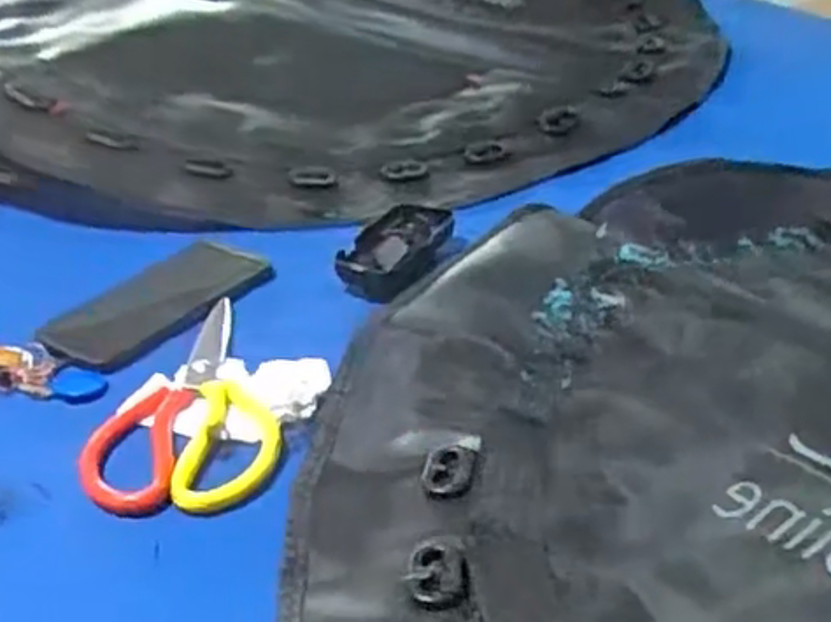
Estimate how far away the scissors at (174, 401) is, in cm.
62.4
